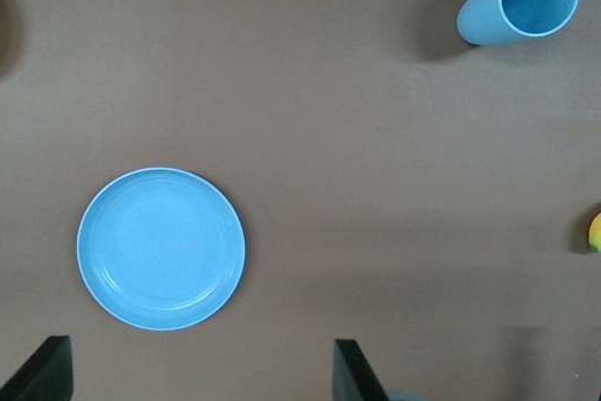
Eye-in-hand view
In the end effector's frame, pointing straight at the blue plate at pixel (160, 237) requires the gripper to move down.
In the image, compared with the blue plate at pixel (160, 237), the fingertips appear lower.
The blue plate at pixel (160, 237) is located 0.387 meters from the end effector's fingertips.
